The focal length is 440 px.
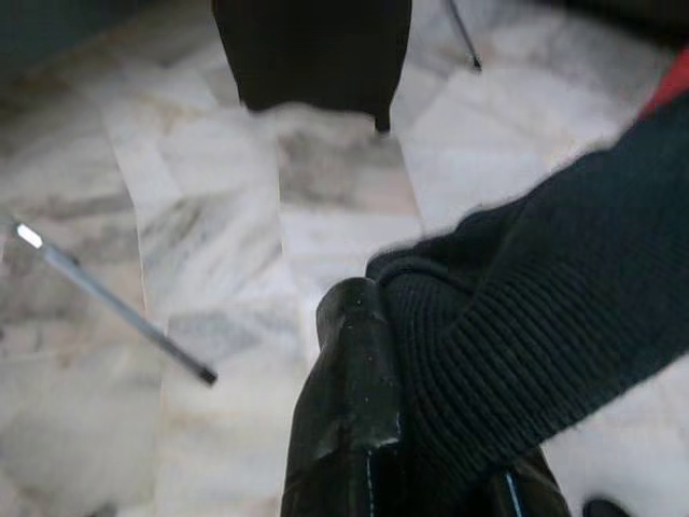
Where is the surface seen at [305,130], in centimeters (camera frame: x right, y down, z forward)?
(-11.0, -32.8, 110.4)

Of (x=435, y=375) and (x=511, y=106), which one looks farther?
(x=511, y=106)

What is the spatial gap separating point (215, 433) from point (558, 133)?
3.258ft

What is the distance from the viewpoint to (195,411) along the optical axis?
2.486 feet

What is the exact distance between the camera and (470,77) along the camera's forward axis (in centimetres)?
118.5

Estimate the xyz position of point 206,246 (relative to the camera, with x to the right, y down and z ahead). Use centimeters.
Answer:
(-30.4, -3.0, 93.1)

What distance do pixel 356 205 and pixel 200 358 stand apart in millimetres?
447

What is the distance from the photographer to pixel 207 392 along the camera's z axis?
0.773 metres

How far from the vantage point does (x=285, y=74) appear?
95.8 centimetres

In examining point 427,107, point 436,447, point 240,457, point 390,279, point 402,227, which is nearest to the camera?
point 436,447

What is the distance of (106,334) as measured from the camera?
842 millimetres

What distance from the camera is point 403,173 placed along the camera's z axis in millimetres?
1001

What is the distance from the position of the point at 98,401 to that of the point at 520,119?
1108 mm

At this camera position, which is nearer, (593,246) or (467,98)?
(593,246)

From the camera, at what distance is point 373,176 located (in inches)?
39.49

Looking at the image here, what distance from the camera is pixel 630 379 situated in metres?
0.057

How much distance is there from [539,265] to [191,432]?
796 mm

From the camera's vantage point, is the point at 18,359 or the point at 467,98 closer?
the point at 18,359

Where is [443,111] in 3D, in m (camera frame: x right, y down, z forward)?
(0.241, -0.381, 1.113)

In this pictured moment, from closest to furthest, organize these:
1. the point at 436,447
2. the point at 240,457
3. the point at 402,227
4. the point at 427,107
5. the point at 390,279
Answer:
the point at 436,447
the point at 390,279
the point at 240,457
the point at 402,227
the point at 427,107

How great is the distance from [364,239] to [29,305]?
0.694 meters

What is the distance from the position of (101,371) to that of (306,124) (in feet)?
2.377

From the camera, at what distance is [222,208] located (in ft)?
3.220
